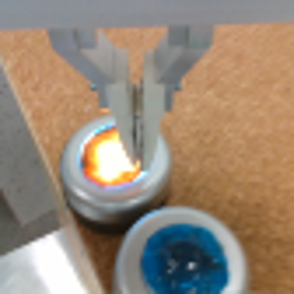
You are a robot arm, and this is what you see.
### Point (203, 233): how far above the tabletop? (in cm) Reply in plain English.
Its height is 4.6 cm.

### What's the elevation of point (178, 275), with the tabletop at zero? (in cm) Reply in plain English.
Its height is 4.9 cm.

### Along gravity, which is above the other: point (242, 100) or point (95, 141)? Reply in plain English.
It's point (95, 141).

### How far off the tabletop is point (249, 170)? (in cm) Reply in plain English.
Its height is 0.0 cm.

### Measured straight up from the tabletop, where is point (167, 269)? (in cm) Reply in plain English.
Its height is 4.8 cm.

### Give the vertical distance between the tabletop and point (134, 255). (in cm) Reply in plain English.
Its height is 3.9 cm.

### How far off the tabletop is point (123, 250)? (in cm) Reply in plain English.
Its height is 3.9 cm.

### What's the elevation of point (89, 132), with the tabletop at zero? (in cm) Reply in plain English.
Its height is 4.2 cm.

